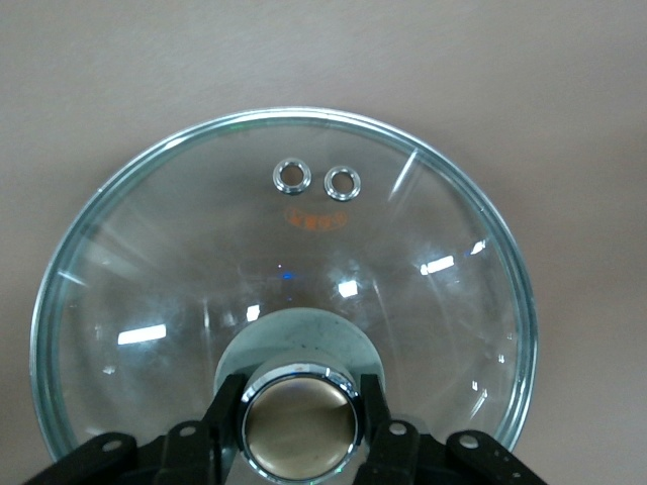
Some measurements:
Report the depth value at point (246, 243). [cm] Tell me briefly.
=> Depth: 18.0cm.
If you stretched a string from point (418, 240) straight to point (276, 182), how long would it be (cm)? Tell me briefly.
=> That's roughly 7.3cm.
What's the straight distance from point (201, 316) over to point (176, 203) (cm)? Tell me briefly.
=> My estimate is 5.4cm.
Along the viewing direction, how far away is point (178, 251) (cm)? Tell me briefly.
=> Roughly 17.6cm from the viewpoint.
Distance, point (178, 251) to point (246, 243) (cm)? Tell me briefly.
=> About 3.0cm apart.
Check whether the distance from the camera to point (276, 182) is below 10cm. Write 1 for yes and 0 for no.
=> 0
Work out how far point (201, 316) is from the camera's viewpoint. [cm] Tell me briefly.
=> It's roughly 18.4cm from the lens.
